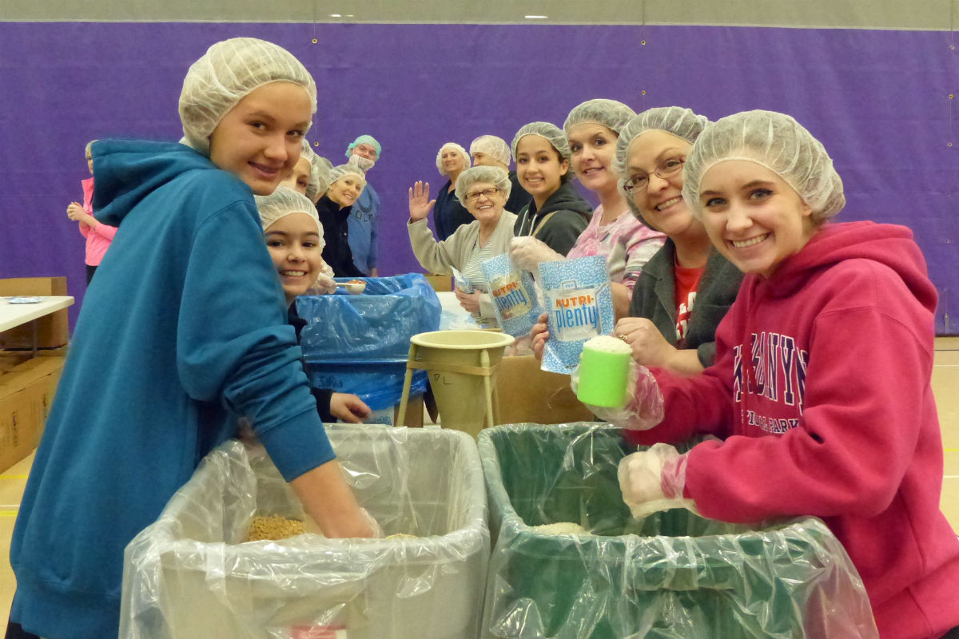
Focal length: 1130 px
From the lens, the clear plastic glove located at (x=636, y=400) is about 215.1 centimetres away.
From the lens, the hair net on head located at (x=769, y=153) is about 200.4 centimetres away.
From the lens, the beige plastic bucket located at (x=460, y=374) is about 294.2 centimetres away.
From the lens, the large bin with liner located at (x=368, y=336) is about 322.9 centimetres away.
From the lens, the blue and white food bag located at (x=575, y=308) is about 235.4 centimetres away.
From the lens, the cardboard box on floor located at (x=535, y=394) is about 298.9 centimetres away.
